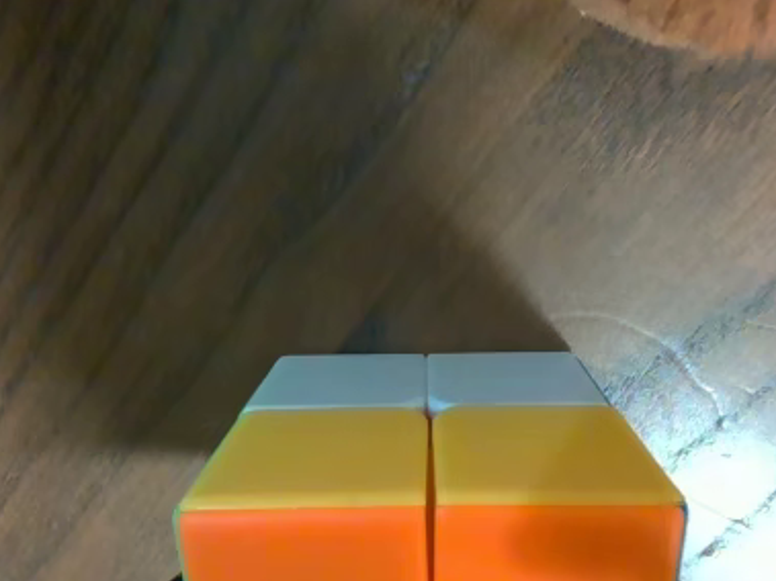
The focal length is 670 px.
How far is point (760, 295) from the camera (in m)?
0.108
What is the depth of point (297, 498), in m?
0.065
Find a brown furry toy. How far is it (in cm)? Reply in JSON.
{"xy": [719, 25], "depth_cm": 9.6}
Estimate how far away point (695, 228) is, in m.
0.105
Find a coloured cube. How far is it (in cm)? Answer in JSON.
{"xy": [559, 504], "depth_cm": 6.3}
